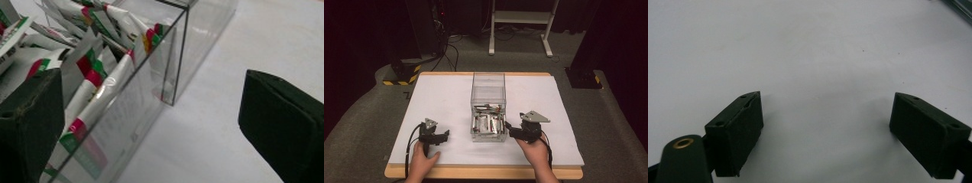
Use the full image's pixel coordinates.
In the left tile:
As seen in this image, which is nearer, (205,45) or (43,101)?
(43,101)

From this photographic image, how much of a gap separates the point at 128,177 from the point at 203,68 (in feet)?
0.470

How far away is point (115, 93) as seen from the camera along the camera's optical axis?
132 millimetres

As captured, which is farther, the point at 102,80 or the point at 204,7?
the point at 204,7

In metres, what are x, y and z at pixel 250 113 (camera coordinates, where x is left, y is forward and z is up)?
(-0.031, 0.096, -0.008)

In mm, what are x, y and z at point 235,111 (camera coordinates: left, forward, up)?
(-68, 255, -18)

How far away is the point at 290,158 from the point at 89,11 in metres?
0.168

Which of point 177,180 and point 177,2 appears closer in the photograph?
point 177,2

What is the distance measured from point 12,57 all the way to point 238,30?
0.269 meters

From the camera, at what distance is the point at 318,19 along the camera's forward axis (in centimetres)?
36.0

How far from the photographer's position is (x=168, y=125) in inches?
9.42

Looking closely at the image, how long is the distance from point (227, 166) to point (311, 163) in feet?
0.499

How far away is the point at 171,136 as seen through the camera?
0.764ft

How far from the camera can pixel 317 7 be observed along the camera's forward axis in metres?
0.378

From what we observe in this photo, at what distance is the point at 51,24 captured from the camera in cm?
23.1

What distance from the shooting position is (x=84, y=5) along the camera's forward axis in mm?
201

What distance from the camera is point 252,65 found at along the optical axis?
295 millimetres

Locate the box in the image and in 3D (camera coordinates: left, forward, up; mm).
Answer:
(187, 23), at (-18, 179, 47)
